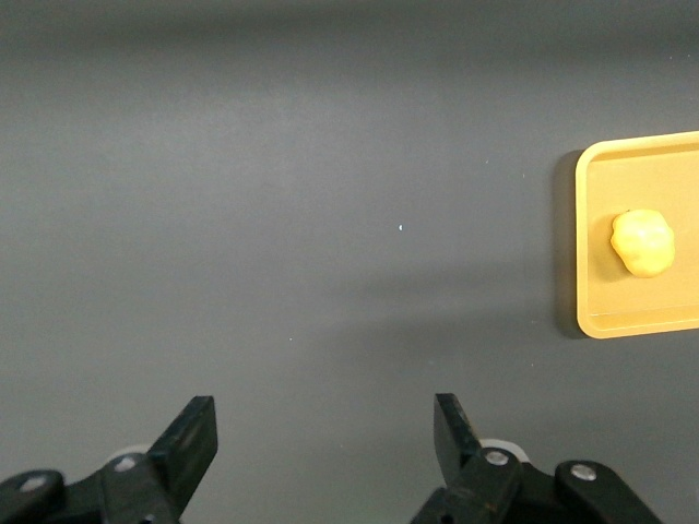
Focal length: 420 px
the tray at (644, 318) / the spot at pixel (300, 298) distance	49 cm
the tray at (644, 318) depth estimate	59 cm
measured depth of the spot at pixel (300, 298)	59 cm
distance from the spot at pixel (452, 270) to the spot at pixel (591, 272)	19 cm
